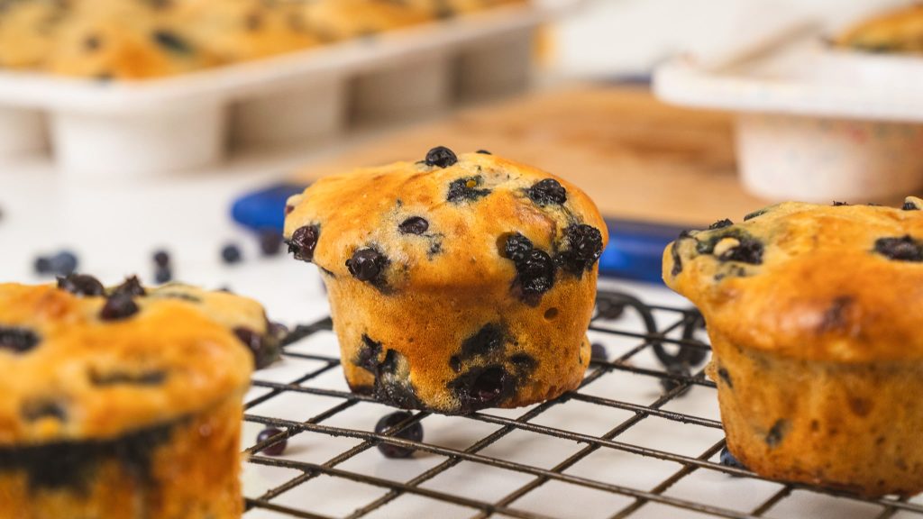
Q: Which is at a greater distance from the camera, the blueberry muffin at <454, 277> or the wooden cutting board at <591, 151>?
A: the wooden cutting board
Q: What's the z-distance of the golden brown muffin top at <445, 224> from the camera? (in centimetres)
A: 40.7 centimetres
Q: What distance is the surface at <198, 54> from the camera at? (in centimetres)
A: 69.8 centimetres
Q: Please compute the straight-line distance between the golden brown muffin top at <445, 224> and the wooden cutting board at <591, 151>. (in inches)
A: 12.2 inches
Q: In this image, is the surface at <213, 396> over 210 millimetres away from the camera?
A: yes
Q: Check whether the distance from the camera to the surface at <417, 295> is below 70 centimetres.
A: yes
